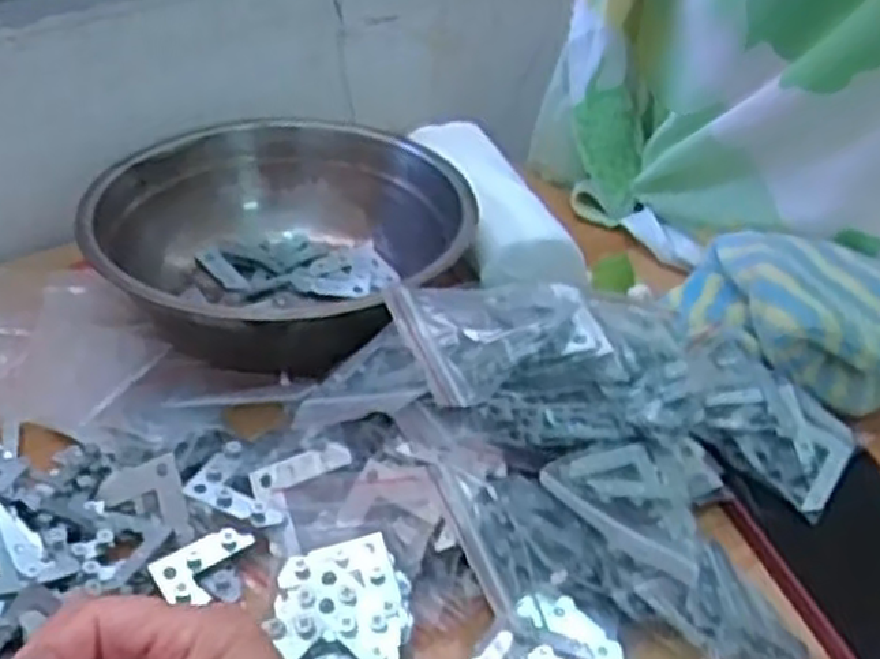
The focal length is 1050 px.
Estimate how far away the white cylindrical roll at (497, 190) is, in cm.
63.7
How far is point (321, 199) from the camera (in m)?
0.560
